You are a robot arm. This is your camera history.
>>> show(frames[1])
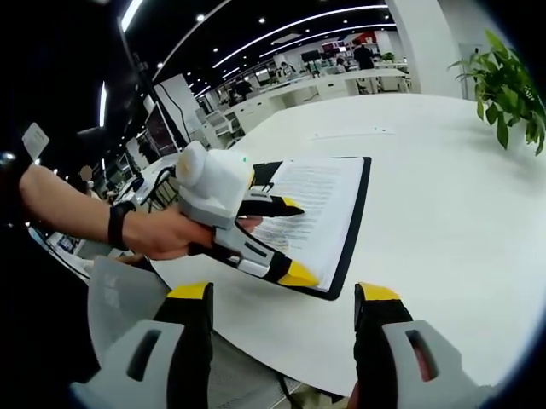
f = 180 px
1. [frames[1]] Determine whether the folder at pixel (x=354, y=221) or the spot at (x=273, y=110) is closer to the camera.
folder at pixel (x=354, y=221)
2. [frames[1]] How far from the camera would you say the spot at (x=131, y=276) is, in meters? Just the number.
0.30
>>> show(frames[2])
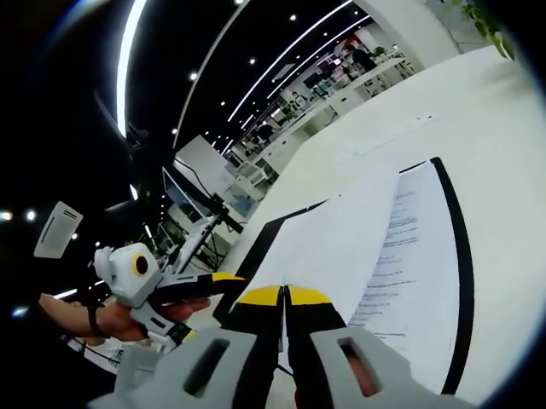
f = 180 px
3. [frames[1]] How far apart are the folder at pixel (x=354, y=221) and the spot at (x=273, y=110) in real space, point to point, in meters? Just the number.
2.64
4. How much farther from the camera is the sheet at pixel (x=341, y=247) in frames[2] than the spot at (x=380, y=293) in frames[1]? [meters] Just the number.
0.17
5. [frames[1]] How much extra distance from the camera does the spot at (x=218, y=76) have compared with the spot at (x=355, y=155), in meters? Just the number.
4.04
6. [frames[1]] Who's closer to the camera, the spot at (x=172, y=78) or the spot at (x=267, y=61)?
spot at (x=172, y=78)
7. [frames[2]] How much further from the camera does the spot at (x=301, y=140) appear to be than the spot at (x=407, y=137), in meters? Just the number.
2.32
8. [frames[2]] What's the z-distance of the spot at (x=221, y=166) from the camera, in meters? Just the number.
4.59
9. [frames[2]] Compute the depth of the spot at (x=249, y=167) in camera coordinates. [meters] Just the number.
3.35
